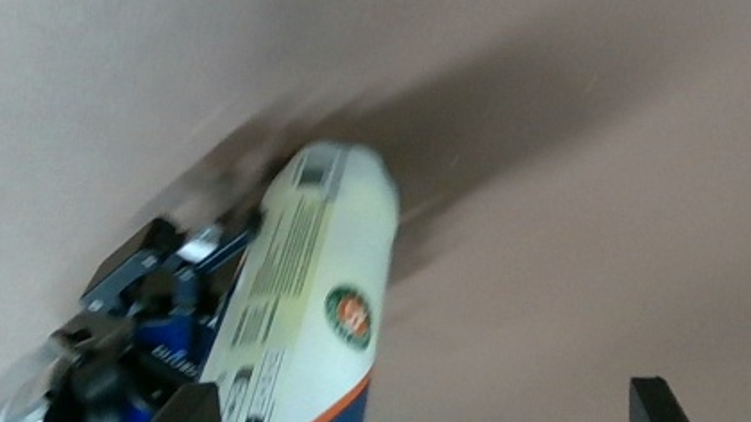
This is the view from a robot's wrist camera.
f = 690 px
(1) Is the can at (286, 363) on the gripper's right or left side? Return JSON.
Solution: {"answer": "left"}
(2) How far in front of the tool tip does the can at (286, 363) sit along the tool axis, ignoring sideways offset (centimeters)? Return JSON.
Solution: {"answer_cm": 10.1}
